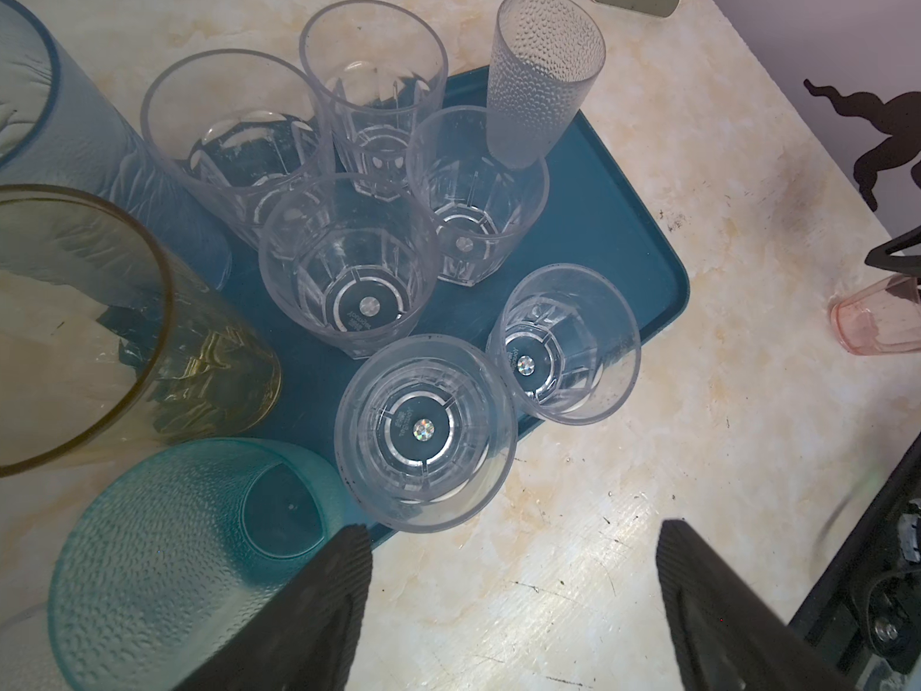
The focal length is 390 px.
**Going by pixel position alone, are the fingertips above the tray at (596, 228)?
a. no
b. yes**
a

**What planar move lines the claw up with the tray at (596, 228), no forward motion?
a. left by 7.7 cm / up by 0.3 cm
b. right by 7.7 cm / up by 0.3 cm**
b

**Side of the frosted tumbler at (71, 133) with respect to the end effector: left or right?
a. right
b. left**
b

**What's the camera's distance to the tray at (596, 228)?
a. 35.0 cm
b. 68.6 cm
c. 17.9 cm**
a

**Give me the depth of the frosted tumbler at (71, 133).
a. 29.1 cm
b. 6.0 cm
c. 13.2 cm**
c

